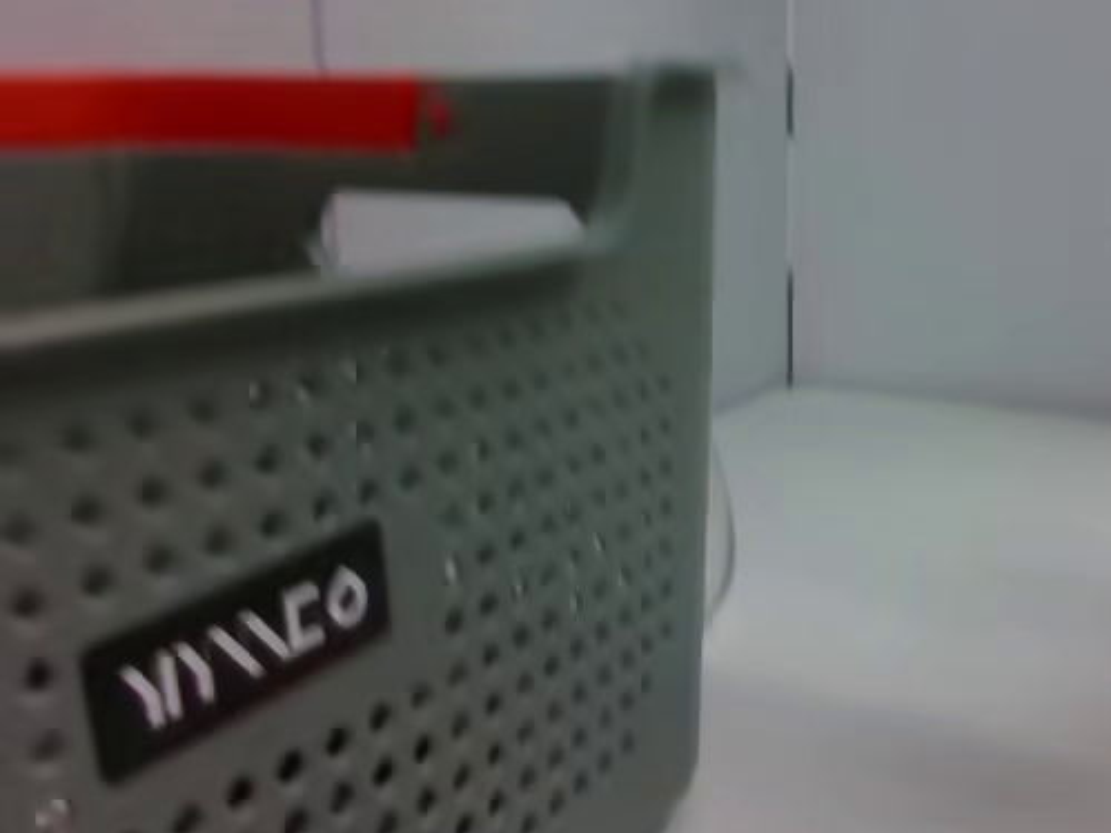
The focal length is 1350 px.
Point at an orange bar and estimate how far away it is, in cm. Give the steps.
Position in the image: (47, 112)
Edges: (210, 76), (210, 145)
Size in pixels = 145 - 76 = 69 px
Physical size ~ 2.3 cm
Depth = focal length * physical size / size in pixels = 1350 * 2.3 / 69 = 45.0 cm
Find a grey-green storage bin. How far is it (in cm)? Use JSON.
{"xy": [473, 437], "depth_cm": 25.8}
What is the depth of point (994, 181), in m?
0.825
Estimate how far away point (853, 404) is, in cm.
84.9
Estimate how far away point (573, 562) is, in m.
0.296
